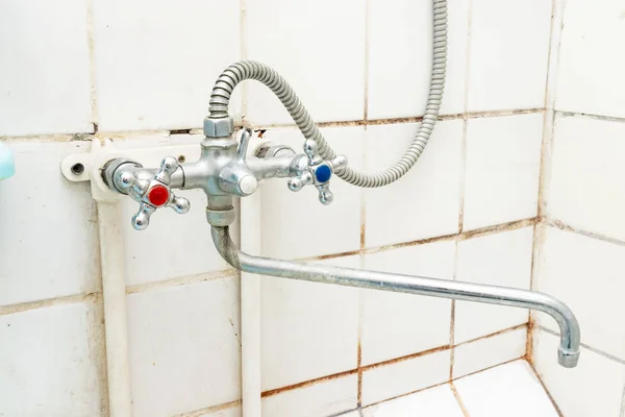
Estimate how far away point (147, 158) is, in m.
0.612
